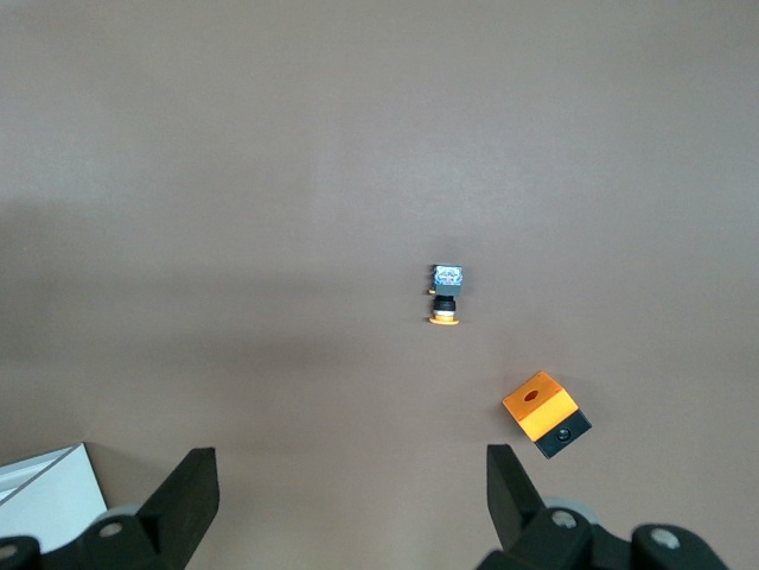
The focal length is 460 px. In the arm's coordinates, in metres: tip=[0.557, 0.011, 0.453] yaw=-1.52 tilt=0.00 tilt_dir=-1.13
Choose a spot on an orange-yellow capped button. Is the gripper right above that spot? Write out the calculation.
Orange-yellow capped button: at (445, 297)
Spot straight below the gripper: (370, 292)
Gap right in the picture ≈ 0.098 m
Gap up in the picture ≈ -0.005 m
Picture right, in the arm's axes = (cos(yaw), sin(yaw)) = (cos(-1.52), sin(-1.52)) = (0.051, -0.999)
Picture up, in the arm's axes = (-sin(yaw), cos(yaw)) = (0.999, 0.051)
Move = gap right × picture right + gap up × picture up = 0.098 × (0.051, -0.999) + (-0.005) × (0.999, 0.051) = (0.000, -0.098) m
Target = tip + move = (0.557, 0.011) + (0.000, -0.098) = (0.557, -0.087) m
Distance to move = √(0.000² + (-0.098)²) = 0.098 m
Lined up (within 0.02 m)? 0.098 ≥ 0.02, so no
